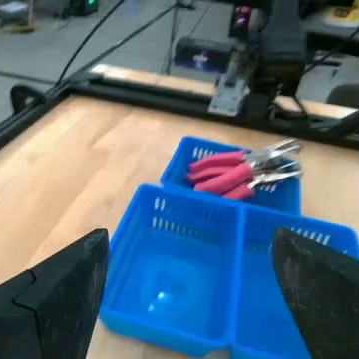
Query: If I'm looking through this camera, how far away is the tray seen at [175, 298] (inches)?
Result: ~12.1 in
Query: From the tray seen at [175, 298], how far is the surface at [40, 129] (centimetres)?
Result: ~37.0 cm
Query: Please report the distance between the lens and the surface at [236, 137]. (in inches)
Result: ~22.2 in
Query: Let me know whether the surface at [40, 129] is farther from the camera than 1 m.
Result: no
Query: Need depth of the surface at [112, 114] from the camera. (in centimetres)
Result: ~58.3 cm
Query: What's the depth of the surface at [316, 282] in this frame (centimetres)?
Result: ~8.3 cm
